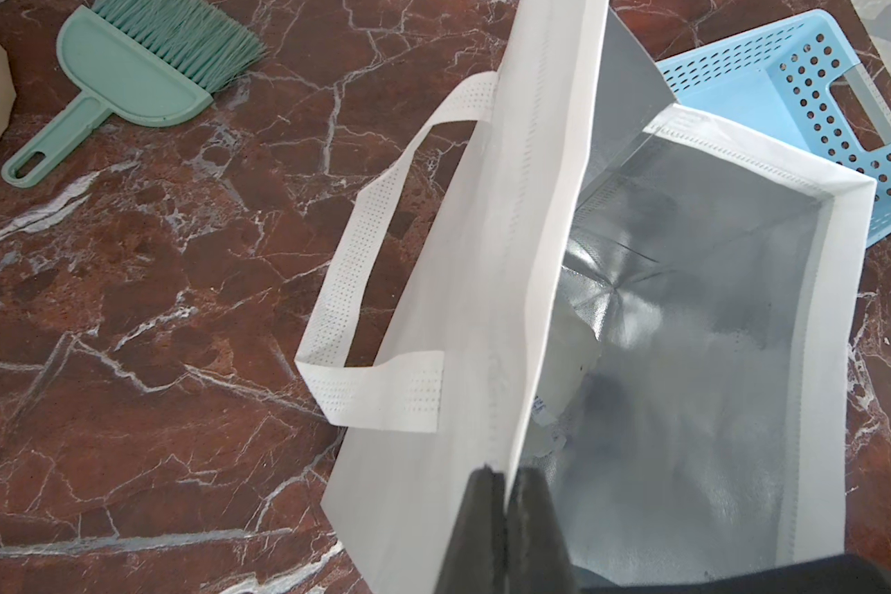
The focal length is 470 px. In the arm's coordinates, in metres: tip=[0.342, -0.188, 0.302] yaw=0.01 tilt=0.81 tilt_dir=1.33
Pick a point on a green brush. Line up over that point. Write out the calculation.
Green brush: pixel (152, 48)
Where the gripper would land: (415, 417)
Error right in the image: about -0.226 m
Error up in the image: about 0.269 m
Image right, in the arm's axes = (cos(yaw), sin(yaw)) = (cos(0.01), sin(0.01)) = (1.000, 0.010)
Image up, in the arm's axes = (-sin(yaw), cos(yaw)) = (-0.010, 1.000)
Move = error right * image right + error up * image up = -0.226 * (1.000, 0.010) + 0.269 * (-0.010, 1.000) = (-0.229, 0.267) m
Goal = tip + move = (0.342, -0.188) + (-0.229, 0.267) = (0.113, 0.079) m
Distance to move = sqrt((-0.229)^2 + 0.267^2) = 0.352 m
Lined up to begin with (within 0.02 m)? 0.352 >= 0.02, so no
